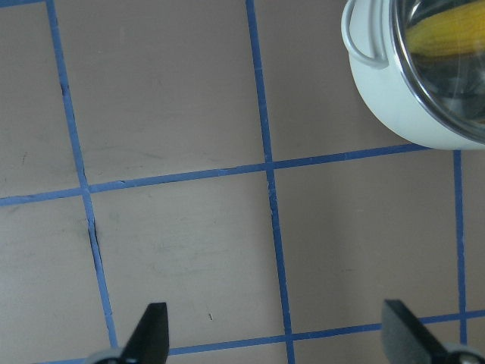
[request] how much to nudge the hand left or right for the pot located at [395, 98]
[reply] Right: 133 mm
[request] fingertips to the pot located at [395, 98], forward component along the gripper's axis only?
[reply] 190 mm
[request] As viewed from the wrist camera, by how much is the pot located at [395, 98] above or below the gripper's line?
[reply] Up: 120 mm
